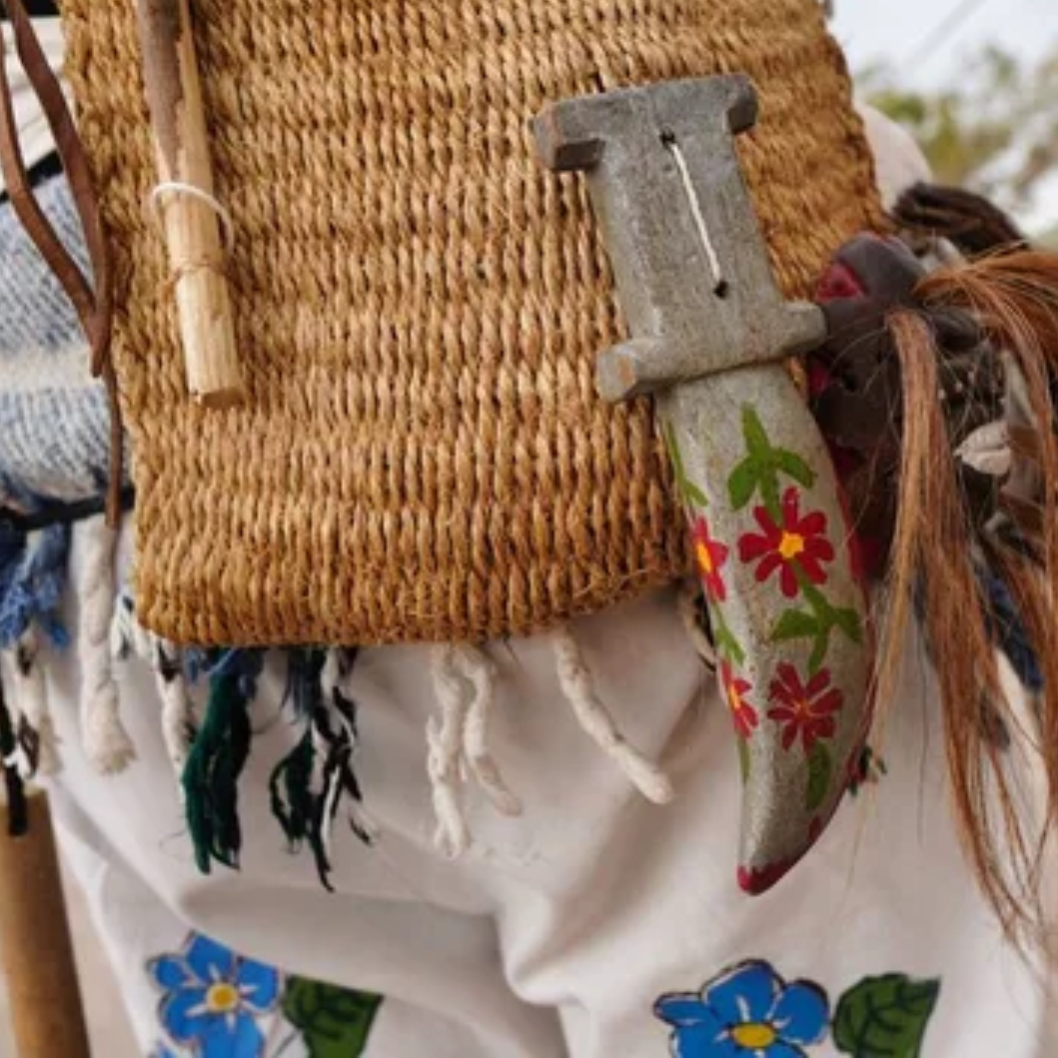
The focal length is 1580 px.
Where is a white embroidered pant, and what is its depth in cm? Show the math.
Position in the image: (546, 888)
Endpoints: (70, 861), (987, 915)
Size in pixels = √((987 − 70)² + (915 − 861)²) = 919 px
Real size ≈ 39.4 cm
Depth = focal length × real size ÷ size in pixels = 1580 × 39.4 ÷ 919 = 67.7 cm
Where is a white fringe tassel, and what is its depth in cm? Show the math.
Position in the image: (100, 648)
Endpoints: (91, 520), (106, 774)
Size in pixels = √((106 − 91)² + (774 − 520)²) = 254 px
Real size ≈ 10.5 cm
Depth = focal length × real size ÷ size in pixels = 1580 × 10.5 ÷ 254 = 65.3 cm
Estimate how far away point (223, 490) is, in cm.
57.7
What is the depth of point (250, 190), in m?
0.585
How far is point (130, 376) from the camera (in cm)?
59.0
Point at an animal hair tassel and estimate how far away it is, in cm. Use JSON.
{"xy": [1029, 549], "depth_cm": 61.4}
